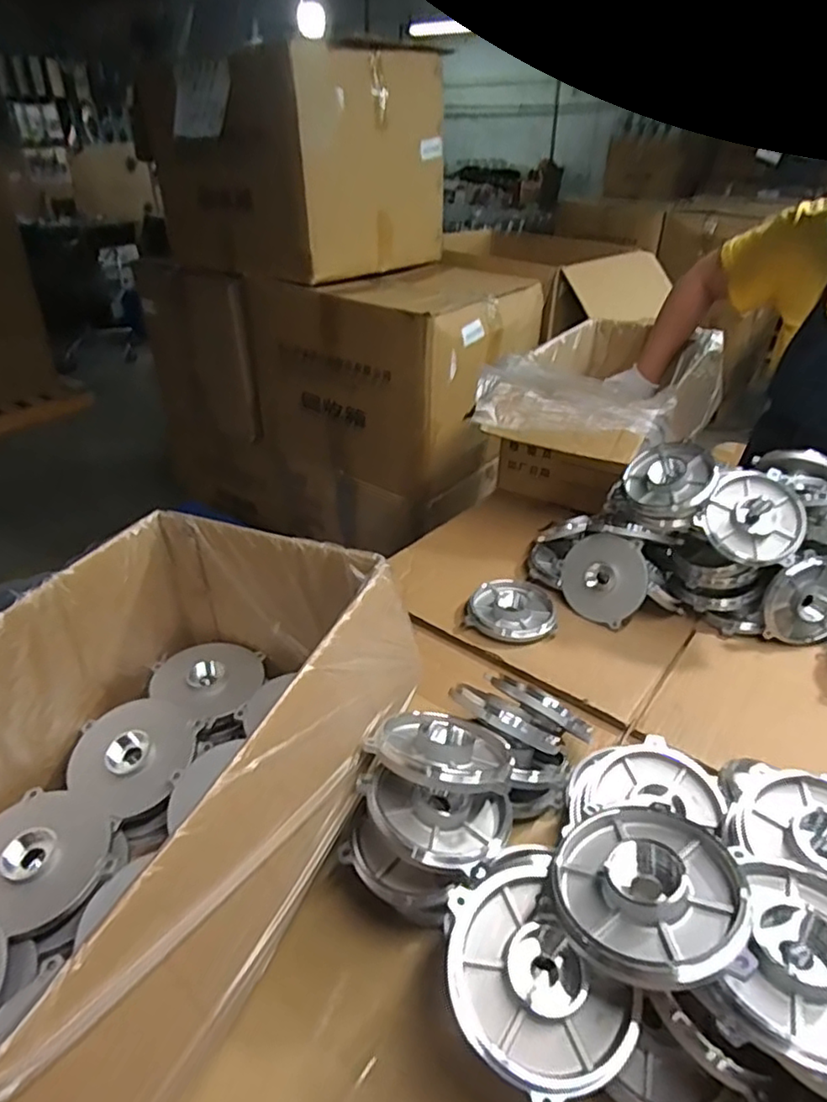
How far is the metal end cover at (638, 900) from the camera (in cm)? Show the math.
Edge pixels: (552, 898), (750, 898)
Real span ≈ 12.3 cm
Span in the image = 750 - 552 = 198 px
Focal length ≈ 630 px
Depth = focal length * real span / span in the image = 630 * 12.3 / 198 = 39.1 cm
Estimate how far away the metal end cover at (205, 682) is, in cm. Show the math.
Edge pixels: (149, 681), (264, 681)
Real span ≈ 12.1 cm
Span in the image = 264 - 149 = 115 px
Depth = focal length * real span / span in the image = 630 * 12.1 / 115 = 66.3 cm
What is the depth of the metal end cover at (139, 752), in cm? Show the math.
Edge pixels: (174, 705), (106, 812)
Real span ≈ 11.7 cm
Span in the image = sqrt((174 - 106)^2 + (812 - 705)^2) = 127 px
Depth = focal length * real span / span in the image = 630 * 11.7 / 127 = 58.0 cm
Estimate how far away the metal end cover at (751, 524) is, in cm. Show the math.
Edge pixels: (710, 494), (798, 549)
Real span ≈ 12.3 cm
Span in the image = sqrt((798 - 710)^2 + (549 - 494)^2) = 104 px
Depth = focal length * real span / span in the image = 630 * 12.3 / 104 = 74.5 cm
